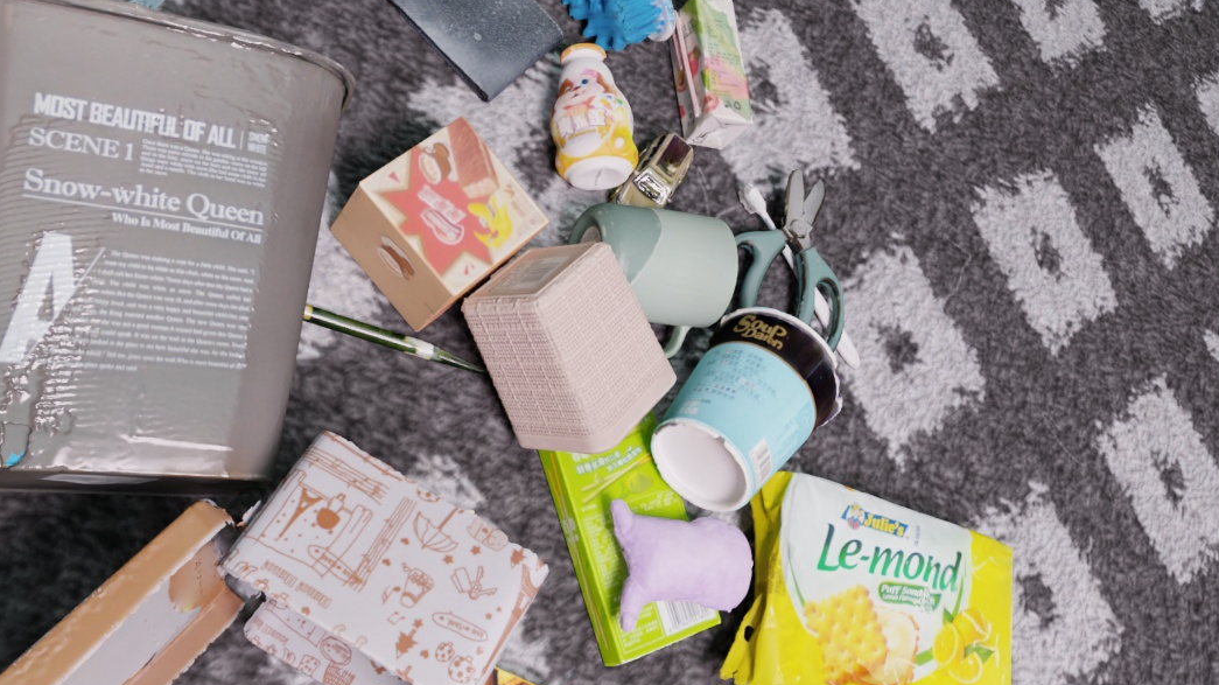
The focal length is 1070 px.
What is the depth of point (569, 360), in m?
0.655
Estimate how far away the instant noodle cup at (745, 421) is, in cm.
75.3
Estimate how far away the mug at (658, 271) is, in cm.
78.5
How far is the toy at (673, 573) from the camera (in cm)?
70.8
